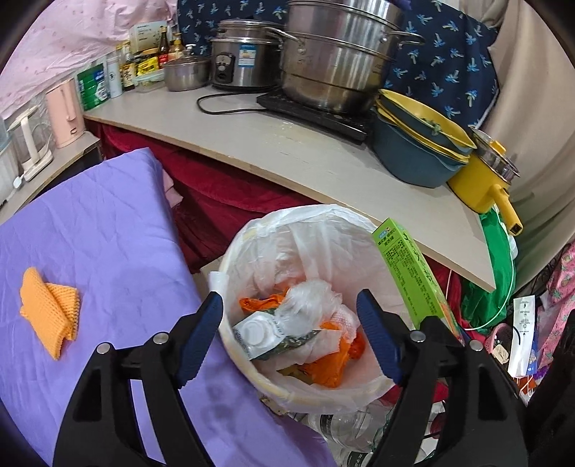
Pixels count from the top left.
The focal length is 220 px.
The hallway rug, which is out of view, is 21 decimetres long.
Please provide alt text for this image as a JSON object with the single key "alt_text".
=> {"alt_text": "A black gripper beside a green packet above a lined bin, with a cloth-covered table on the left and a counter holding metal pots behind."}
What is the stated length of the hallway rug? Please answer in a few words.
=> 21 decimetres
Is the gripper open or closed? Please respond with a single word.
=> Open
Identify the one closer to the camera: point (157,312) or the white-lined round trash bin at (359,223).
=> Point (157,312)
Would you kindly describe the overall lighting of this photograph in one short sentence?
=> The scene is brightly and fairly evenly lit.
